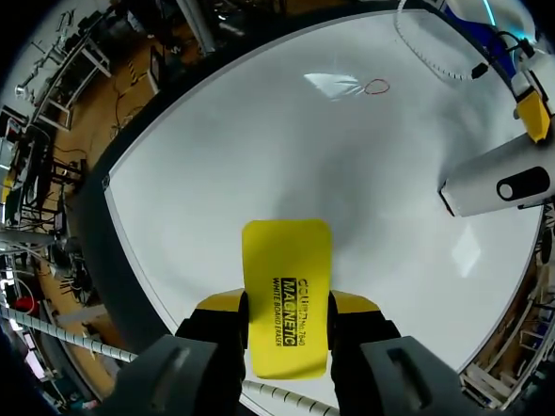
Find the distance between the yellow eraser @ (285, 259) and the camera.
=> about 9.4cm
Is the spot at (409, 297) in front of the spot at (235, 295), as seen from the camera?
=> no
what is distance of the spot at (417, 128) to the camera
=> about 17.7cm
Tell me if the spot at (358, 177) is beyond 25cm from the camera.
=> no
